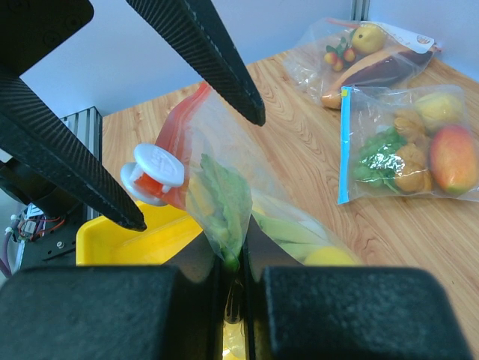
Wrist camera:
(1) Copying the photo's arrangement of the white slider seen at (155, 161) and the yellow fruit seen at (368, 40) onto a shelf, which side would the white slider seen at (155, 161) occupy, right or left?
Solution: Left
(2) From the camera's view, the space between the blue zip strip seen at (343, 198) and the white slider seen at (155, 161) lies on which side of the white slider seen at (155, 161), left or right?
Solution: Right
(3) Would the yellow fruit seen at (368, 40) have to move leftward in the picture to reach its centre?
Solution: Yes
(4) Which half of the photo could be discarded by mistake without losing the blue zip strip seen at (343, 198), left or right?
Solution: Left
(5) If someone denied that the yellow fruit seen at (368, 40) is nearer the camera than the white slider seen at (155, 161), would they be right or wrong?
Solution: Right
